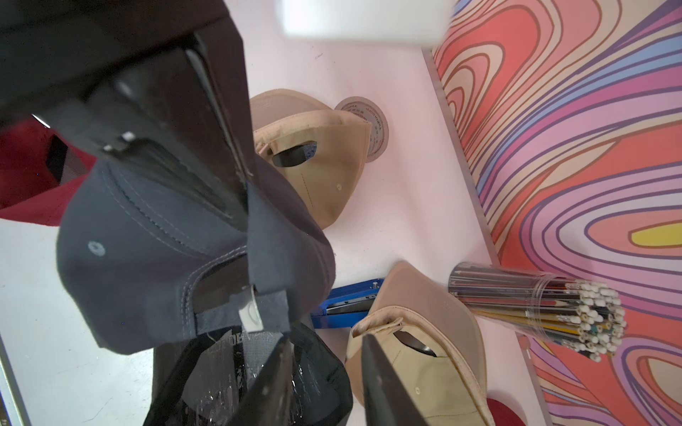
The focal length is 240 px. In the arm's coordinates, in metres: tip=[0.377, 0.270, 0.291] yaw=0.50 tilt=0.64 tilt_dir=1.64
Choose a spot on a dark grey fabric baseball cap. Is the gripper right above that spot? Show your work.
Dark grey fabric baseball cap: at (143, 244)
Where the gripper would land: (275, 270)
Offset right in the image ~ -0.089 m
Offset up in the image ~ 0.038 m
Image right, in the arm's axes = (cos(yaw), sin(yaw)) = (cos(0.50), sin(0.50)) = (0.878, 0.479)
Image up, in the arm's axes = (-sin(yaw), cos(yaw)) = (-0.479, 0.878)
Move = offset right * image right + offset up * image up = -0.089 * (0.878, 0.479) + 0.038 * (-0.479, 0.878) = (-0.096, -0.009) m
New position = tip + move = (0.377, 0.270) + (-0.096, -0.009) = (0.281, 0.261) m
Distance to move = sqrt((-0.096)**2 + (-0.009)**2) = 0.096 m
Lined up (within 0.02 m)? 0.096 >= 0.02, so no
